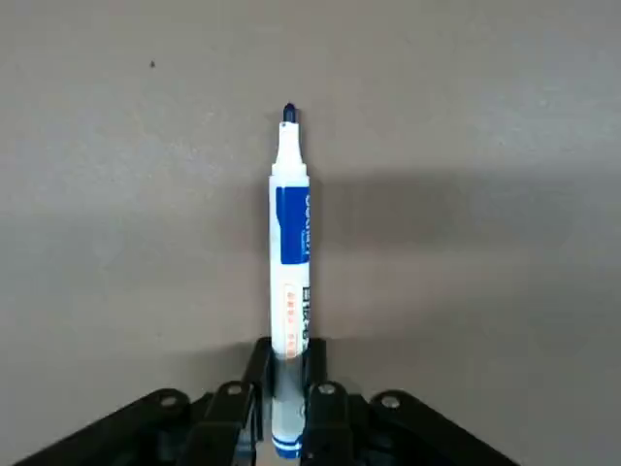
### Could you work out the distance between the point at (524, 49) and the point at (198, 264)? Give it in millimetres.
roughly 149 millimetres

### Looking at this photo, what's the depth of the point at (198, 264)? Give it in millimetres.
roughly 150 millimetres

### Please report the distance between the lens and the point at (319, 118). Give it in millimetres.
roughly 143 millimetres

